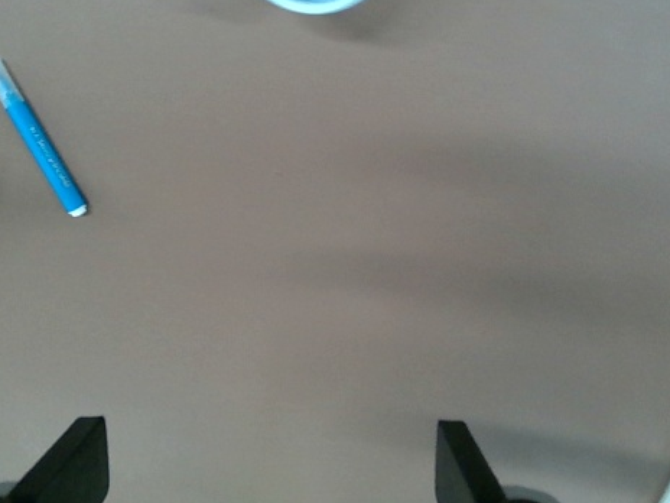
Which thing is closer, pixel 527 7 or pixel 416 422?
pixel 527 7

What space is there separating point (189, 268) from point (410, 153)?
209 mm

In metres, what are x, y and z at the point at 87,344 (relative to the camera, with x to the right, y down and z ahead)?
(-0.227, 0.085, 0.505)

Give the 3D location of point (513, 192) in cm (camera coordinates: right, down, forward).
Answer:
(14.5, -4.8, 45.8)

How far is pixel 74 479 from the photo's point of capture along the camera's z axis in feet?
0.417

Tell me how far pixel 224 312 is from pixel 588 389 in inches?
13.78

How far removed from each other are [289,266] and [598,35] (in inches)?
11.71

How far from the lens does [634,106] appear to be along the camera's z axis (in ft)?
1.417

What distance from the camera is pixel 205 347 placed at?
509 millimetres

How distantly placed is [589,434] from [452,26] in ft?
1.358

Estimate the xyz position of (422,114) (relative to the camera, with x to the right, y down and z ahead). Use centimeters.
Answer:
(6.7, -10.5, 42.9)

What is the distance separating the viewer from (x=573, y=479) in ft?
1.927

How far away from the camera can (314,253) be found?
47.4 centimetres

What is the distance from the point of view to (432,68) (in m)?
0.415

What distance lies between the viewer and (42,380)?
1.707 feet

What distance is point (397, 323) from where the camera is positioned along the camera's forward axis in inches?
19.88

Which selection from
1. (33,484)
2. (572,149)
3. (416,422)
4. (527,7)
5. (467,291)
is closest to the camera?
(33,484)

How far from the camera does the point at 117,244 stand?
46.6 centimetres

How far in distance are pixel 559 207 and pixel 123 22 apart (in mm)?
370

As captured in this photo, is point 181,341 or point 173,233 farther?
point 181,341

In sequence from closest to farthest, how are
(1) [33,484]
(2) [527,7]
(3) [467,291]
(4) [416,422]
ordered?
(1) [33,484]
(2) [527,7]
(3) [467,291]
(4) [416,422]

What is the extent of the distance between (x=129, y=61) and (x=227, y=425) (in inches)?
13.59

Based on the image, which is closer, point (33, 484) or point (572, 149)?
point (33, 484)
